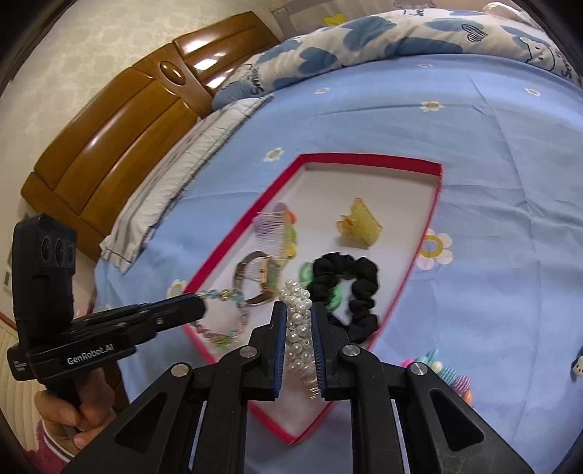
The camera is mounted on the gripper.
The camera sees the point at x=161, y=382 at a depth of 6 centimetres.
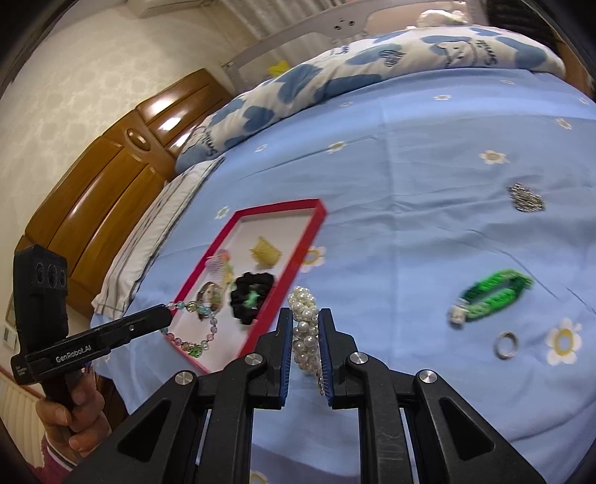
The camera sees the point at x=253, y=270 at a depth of 35 centimetres.
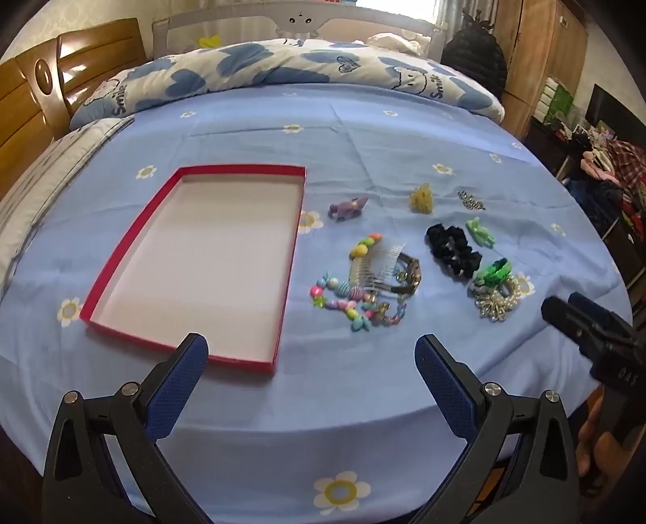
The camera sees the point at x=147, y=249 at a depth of 26 centimetres.
